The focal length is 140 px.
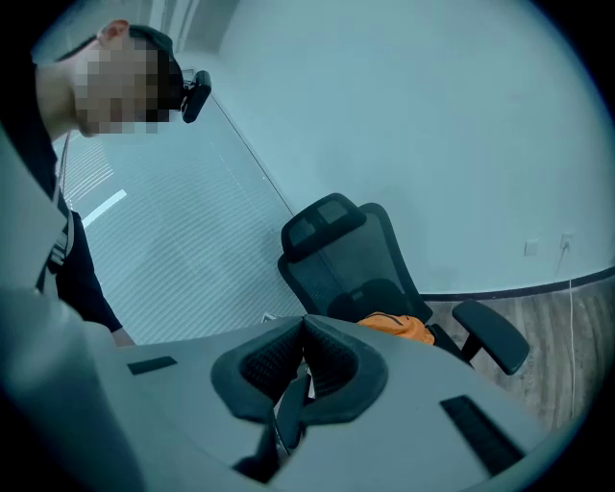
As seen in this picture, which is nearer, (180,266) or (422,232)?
(180,266)

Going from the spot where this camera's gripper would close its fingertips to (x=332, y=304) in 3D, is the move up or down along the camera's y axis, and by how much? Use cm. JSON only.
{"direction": "down", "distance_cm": 20.0}

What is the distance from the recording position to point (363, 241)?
0.558 meters

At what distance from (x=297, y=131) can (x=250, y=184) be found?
1.214 ft

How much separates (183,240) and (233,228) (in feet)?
0.718

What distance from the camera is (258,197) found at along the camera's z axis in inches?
27.76

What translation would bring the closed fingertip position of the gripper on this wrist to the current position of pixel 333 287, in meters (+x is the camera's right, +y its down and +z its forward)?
(0.118, 0.130, 0.473)

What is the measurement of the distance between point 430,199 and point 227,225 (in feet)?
3.076

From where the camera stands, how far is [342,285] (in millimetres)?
569

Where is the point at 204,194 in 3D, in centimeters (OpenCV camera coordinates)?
(-45.0, -21.4, 54.4)

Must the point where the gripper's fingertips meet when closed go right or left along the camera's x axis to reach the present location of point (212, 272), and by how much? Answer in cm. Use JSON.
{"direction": "left", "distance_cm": 37.3}

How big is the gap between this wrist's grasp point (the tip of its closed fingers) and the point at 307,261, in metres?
0.520

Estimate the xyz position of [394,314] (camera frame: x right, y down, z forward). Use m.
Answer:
(0.337, 0.275, 0.479)

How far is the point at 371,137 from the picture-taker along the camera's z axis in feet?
1.772

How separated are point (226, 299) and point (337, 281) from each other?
466 millimetres

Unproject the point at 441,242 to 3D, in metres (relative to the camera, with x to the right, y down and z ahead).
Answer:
(0.717, -0.004, 0.613)

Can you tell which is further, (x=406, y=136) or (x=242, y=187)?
(x=242, y=187)

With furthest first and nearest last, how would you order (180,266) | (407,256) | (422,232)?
(407,256) → (422,232) → (180,266)

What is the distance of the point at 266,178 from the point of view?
2.448 feet

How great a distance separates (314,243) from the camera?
606mm

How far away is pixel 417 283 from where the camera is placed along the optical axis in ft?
2.665

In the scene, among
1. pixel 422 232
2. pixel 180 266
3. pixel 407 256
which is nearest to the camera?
pixel 180 266

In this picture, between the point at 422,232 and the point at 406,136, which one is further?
the point at 422,232

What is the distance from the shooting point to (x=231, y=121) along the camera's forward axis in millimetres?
643

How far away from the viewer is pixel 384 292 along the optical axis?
505 mm

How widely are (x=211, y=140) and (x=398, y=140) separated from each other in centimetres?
89.1

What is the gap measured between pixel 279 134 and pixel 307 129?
0.538 ft
